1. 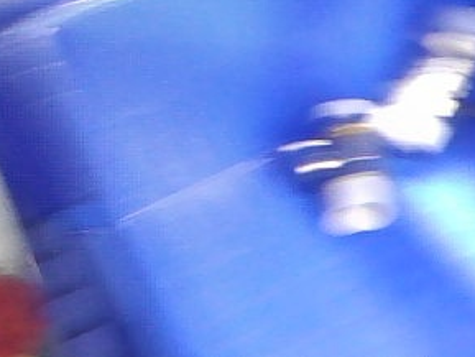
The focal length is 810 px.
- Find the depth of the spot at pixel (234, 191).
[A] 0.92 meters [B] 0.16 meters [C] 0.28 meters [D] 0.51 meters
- [D] 0.51 meters
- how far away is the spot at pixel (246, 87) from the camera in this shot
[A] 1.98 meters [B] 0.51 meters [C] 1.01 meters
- [B] 0.51 meters
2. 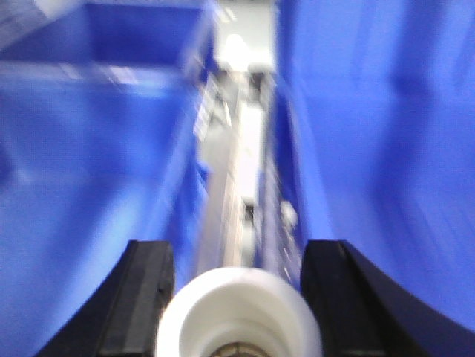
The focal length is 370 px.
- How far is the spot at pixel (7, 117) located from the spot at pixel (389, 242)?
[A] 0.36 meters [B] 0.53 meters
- [B] 0.53 meters
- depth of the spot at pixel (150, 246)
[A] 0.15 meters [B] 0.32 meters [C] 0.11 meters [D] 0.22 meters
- [C] 0.11 meters
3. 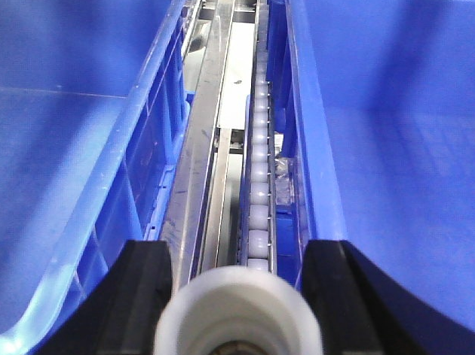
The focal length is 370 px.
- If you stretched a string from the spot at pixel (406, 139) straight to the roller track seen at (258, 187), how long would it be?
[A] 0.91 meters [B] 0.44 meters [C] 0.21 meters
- [C] 0.21 meters
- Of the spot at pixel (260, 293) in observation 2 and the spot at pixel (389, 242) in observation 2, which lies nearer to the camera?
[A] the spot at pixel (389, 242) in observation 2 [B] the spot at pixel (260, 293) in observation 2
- [B] the spot at pixel (260, 293) in observation 2
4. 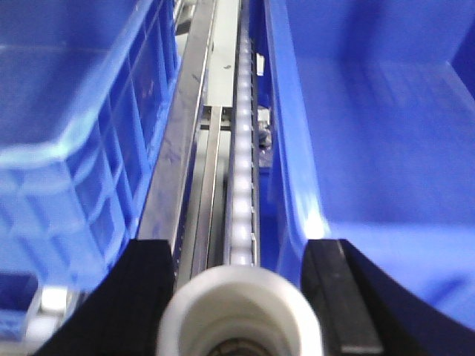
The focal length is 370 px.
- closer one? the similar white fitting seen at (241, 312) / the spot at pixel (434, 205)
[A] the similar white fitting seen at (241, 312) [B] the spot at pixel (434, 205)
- [A] the similar white fitting seen at (241, 312)
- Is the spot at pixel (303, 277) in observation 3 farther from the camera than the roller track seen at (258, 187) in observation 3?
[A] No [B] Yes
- [A] No
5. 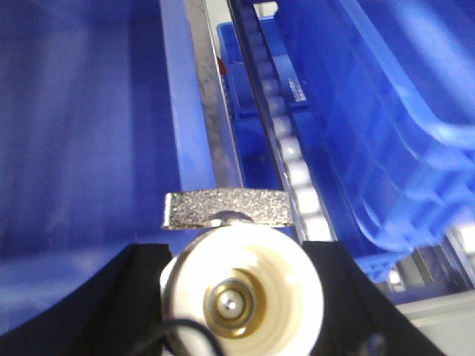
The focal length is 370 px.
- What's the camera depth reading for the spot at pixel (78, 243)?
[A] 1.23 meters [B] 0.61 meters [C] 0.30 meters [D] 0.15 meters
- [C] 0.30 meters
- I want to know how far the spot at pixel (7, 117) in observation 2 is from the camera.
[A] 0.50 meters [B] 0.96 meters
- [A] 0.50 meters
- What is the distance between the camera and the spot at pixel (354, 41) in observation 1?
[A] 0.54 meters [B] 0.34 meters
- [A] 0.54 meters
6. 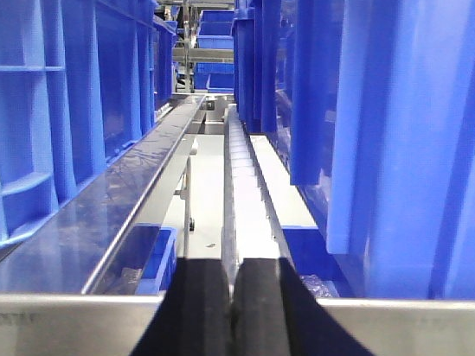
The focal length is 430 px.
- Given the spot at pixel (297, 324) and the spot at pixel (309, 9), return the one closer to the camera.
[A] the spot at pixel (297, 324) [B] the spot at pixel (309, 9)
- [A] the spot at pixel (297, 324)
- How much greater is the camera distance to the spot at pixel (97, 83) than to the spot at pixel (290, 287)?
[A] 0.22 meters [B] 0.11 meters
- [A] 0.22 meters
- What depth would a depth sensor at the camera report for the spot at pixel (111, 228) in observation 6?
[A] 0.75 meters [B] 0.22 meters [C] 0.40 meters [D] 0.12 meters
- [B] 0.22 meters
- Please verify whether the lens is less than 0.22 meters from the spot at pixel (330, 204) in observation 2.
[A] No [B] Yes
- [A] No
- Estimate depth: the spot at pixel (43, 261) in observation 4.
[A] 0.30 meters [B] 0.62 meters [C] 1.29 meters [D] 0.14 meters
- [A] 0.30 meters
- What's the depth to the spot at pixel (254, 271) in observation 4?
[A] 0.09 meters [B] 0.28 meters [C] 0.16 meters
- [A] 0.09 meters
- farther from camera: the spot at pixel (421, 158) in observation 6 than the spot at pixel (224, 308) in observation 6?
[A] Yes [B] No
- [A] Yes
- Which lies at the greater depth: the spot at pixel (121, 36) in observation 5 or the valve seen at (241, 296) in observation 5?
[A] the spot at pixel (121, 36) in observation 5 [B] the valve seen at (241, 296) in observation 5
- [A] the spot at pixel (121, 36) in observation 5
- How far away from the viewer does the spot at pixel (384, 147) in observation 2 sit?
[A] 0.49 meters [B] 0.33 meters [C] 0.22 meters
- [A] 0.49 meters
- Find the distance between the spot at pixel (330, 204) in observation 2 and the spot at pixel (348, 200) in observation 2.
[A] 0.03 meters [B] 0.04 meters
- [A] 0.03 meters
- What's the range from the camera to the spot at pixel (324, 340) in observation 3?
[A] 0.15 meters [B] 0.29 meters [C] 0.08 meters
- [C] 0.08 meters
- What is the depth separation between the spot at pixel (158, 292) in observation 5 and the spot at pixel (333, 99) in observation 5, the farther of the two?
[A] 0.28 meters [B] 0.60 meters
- [A] 0.28 meters
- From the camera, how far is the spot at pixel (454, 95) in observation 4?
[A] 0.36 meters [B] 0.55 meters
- [B] 0.55 meters
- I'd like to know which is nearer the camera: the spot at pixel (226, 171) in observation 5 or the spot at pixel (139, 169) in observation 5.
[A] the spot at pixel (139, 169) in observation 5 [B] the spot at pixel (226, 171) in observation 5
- [A] the spot at pixel (139, 169) in observation 5
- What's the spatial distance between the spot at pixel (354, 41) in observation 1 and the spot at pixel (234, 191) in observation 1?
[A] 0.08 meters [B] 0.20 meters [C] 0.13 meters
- [C] 0.13 meters
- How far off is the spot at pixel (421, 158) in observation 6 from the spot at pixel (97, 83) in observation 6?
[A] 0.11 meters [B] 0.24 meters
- [B] 0.24 meters
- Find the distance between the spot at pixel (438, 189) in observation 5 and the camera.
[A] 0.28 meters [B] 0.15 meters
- [A] 0.28 meters
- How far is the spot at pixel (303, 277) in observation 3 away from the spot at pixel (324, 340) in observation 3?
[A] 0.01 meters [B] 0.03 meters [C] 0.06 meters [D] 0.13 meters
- [B] 0.03 meters
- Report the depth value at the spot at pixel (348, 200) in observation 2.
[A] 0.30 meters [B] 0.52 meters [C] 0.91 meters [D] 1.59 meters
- [B] 0.52 meters
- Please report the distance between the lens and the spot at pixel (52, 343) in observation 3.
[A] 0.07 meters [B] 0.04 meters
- [A] 0.07 meters
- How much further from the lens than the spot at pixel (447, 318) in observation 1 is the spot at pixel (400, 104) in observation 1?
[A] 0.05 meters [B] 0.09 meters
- [B] 0.09 meters
